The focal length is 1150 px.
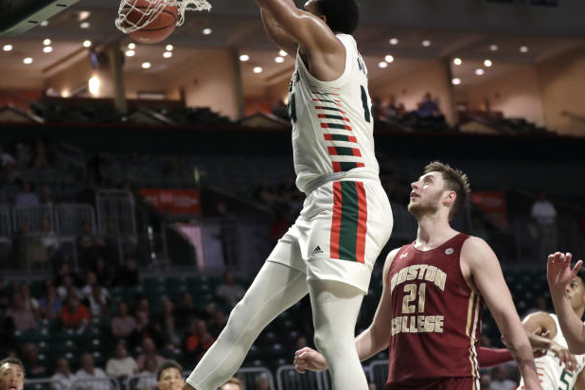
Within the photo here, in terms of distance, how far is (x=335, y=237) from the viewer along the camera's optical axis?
5.32 meters

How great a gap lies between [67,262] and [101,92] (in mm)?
11009

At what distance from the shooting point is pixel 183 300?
776 inches

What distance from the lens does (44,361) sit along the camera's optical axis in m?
16.3

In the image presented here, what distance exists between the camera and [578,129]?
1339 inches

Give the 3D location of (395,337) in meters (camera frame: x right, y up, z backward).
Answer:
(0.49, -0.68, -5.55)

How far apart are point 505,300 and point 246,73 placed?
29.2 metres

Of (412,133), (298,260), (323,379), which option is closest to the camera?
(298,260)

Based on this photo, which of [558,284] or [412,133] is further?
[412,133]

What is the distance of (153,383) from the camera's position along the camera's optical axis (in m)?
15.4

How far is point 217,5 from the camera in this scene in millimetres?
28124

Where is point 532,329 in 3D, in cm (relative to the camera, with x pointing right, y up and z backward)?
(159, -89, -769)

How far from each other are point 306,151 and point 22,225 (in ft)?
53.3

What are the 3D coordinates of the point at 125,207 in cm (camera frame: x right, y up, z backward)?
(-331, -25, -2274)

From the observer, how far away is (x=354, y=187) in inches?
214

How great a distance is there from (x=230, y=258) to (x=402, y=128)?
27.4 feet

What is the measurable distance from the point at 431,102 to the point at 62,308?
57.9 feet

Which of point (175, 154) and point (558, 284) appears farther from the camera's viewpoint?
point (175, 154)

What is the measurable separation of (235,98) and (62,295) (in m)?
13.4

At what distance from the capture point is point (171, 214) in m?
24.9

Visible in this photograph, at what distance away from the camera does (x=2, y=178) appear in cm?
2309

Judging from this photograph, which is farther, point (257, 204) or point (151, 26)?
point (257, 204)

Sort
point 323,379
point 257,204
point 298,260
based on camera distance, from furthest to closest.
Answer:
point 257,204 > point 323,379 > point 298,260
